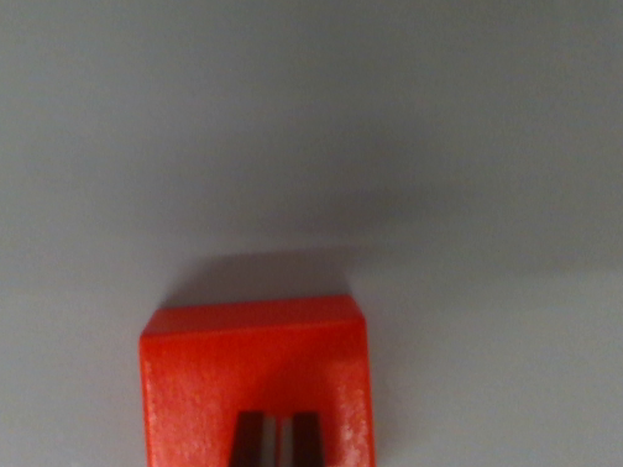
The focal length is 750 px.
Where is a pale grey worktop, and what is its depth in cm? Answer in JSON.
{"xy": [276, 62], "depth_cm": 16.4}
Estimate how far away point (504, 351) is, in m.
0.170
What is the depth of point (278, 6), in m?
0.164
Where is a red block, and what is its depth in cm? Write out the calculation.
Pixel: (256, 377)
Edges: (142, 394), (369, 381)
Size in the image = √((369 - 142)² + (394 - 381)²) = 227 px
True size ≈ 4.5 cm
Distance = focal length × true size / size in the image = 750 × 4.5 / 227 = 14.9 cm
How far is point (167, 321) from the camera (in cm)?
15.7
